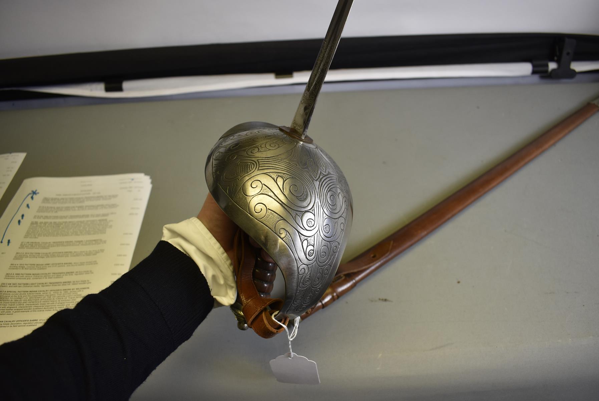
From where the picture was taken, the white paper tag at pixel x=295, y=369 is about 47.7 cm away.
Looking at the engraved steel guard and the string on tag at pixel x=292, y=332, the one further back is the string on tag.
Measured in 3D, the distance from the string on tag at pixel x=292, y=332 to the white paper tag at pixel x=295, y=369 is 3.2 cm.
